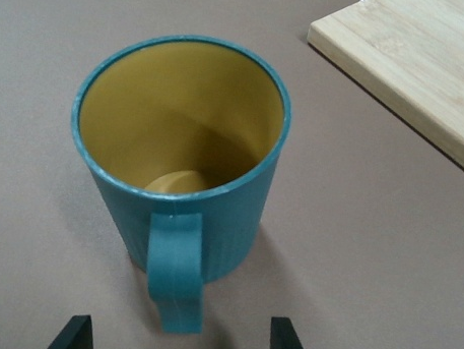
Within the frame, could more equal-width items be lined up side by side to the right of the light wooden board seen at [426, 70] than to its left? no
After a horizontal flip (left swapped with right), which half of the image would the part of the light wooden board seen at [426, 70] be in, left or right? left
